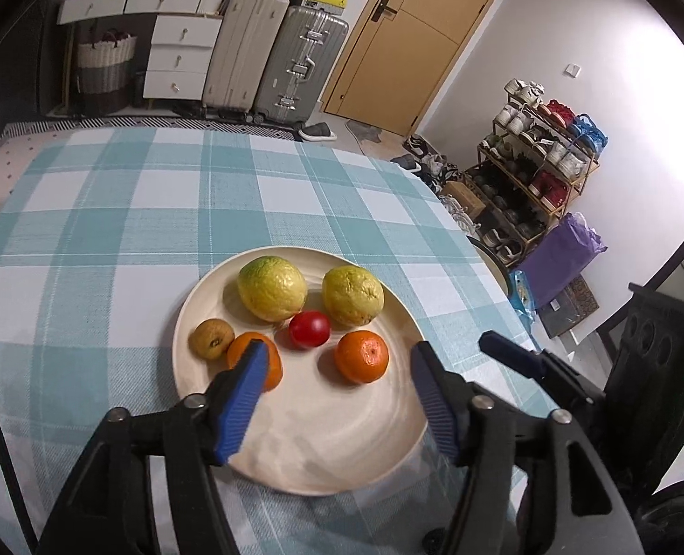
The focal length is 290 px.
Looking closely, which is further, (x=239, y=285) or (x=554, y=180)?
(x=554, y=180)

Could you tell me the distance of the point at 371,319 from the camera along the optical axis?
25.8 cm

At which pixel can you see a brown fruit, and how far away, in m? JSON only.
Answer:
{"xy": [211, 338], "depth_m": 0.188}

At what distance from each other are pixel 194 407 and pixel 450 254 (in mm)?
452

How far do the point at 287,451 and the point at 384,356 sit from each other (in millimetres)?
112

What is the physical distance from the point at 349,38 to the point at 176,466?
2515 mm

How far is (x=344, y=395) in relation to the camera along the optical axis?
0.764ft

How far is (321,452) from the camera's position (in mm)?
193

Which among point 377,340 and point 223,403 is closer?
point 223,403

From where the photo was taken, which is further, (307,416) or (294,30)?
(294,30)

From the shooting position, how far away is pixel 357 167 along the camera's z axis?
20.85 inches

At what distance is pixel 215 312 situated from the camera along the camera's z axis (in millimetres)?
225

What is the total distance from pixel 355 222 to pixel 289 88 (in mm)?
1585

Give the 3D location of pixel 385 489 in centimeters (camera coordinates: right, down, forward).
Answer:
(3.6, 17.8, 19.0)

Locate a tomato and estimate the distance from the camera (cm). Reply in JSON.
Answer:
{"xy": [309, 328], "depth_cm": 23.2}

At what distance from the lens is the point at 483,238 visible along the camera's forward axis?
5.804ft

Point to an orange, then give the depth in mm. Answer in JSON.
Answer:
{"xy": [362, 356], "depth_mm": 227}

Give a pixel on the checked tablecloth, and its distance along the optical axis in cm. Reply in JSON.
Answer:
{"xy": [114, 221], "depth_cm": 23.7}

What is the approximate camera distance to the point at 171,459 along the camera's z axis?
0.054 m

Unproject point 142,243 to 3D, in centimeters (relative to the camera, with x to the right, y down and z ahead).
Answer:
(-20.4, -3.3, 24.0)

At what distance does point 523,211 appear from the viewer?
5.290ft

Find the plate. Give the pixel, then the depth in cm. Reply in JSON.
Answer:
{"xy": [395, 449], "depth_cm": 20.1}
